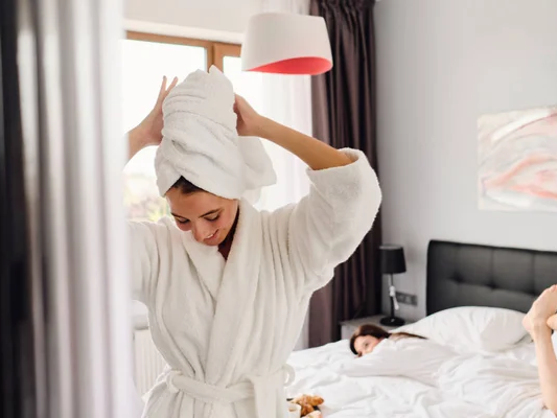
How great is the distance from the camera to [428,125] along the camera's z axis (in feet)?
11.8

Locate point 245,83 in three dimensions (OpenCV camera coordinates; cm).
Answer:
(-22, -81, 364)

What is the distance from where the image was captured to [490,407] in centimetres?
206

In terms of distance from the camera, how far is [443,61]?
3483mm

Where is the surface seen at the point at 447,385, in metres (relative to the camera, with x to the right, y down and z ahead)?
(0.69, 0.72, 2.32)

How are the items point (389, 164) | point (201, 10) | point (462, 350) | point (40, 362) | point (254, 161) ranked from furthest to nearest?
point (389, 164) → point (201, 10) → point (462, 350) → point (254, 161) → point (40, 362)

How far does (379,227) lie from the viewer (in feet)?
13.1

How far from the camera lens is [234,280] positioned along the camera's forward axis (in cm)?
104

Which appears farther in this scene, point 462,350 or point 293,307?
point 462,350

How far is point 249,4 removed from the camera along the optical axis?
3.48 metres

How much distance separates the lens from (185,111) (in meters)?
0.90

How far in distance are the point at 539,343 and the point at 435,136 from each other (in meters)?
1.77

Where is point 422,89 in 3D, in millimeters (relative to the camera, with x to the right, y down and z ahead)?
(920, -763, 3632)

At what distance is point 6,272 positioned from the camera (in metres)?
0.29

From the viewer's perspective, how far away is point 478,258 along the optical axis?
127 inches

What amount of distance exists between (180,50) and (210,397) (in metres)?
2.83

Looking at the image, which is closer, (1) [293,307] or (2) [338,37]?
(1) [293,307]

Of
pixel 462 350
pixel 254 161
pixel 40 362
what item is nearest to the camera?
pixel 40 362

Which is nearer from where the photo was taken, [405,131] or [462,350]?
[462,350]

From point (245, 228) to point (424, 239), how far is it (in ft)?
9.09

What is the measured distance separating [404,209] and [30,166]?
143 inches

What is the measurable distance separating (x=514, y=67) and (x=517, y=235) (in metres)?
0.91

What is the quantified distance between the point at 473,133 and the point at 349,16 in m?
1.18
